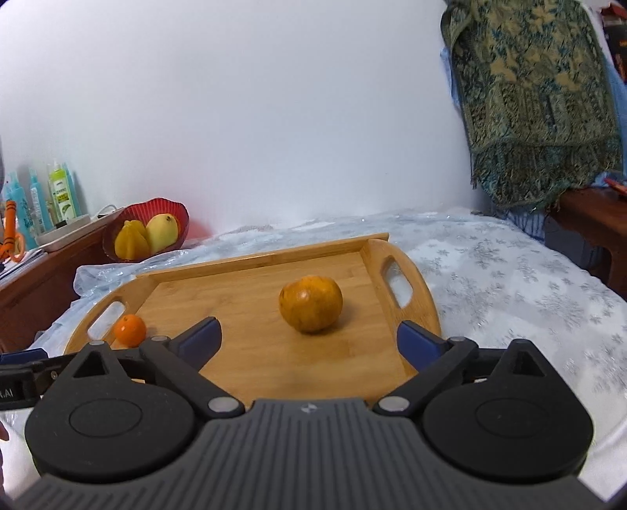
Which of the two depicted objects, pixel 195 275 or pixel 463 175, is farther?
pixel 463 175

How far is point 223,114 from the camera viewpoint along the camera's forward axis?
63.4cm

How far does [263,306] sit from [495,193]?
50.0cm

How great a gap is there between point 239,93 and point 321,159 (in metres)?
0.259

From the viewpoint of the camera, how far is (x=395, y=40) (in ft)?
1.792

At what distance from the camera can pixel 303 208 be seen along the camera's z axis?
2.344ft

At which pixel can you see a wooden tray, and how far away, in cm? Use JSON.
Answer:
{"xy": [251, 353], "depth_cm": 23.4}

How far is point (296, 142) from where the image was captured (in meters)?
0.656

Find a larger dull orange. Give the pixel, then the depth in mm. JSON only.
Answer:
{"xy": [310, 304], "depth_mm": 223}

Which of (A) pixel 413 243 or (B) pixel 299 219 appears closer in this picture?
(A) pixel 413 243

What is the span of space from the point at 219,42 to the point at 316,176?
431mm

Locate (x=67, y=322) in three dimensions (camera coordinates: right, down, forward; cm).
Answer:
(-39.8, 11.7, 34.2)

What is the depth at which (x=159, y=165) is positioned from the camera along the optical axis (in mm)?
682

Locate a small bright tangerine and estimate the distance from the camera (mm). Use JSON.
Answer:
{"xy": [130, 330], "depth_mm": 249}

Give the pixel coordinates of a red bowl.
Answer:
(156, 207)

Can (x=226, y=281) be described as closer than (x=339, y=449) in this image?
No

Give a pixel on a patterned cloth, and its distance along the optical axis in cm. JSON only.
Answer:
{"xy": [541, 110], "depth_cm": 47.2}

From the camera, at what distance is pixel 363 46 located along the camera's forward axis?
0.559m

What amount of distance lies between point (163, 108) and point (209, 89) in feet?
0.448

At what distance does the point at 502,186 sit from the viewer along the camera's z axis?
49.5 cm

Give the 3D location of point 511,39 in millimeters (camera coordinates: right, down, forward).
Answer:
(473, -497, 423)

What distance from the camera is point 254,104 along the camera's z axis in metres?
0.624
